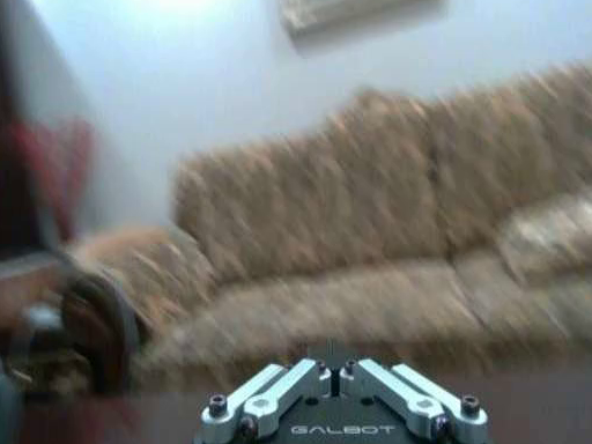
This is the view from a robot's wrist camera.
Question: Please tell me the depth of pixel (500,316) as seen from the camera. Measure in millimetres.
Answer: ~984 millimetres.

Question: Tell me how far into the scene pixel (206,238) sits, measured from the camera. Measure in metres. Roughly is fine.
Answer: ~1.84 metres.

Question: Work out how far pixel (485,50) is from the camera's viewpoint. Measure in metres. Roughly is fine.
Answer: ~1.78 metres.

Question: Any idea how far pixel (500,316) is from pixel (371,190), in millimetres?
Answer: ~747 millimetres.

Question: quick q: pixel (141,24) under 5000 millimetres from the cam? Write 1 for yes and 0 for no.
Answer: 1

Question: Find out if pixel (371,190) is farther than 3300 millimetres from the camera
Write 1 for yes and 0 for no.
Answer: 0

